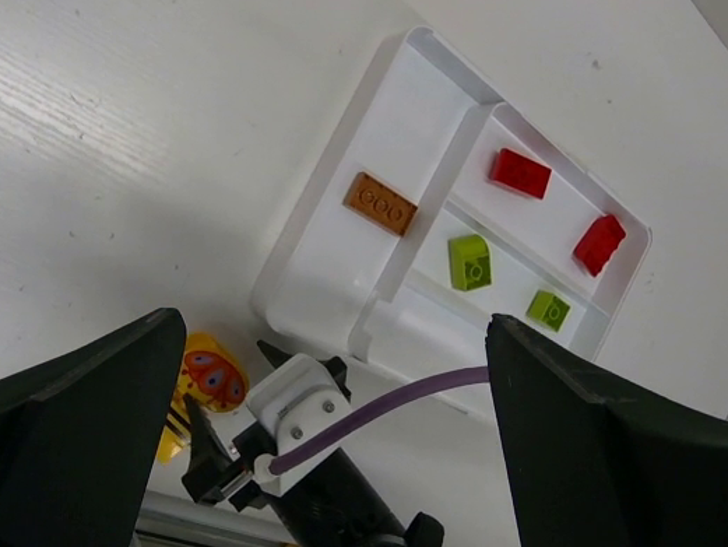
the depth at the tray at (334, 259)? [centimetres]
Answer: 47.5
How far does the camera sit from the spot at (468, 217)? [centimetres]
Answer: 51.7
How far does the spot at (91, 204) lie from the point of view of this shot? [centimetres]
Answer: 38.2
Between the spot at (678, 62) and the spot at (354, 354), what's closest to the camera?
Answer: spot at (354, 354)
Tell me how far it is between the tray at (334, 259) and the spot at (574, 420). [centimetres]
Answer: 39.2
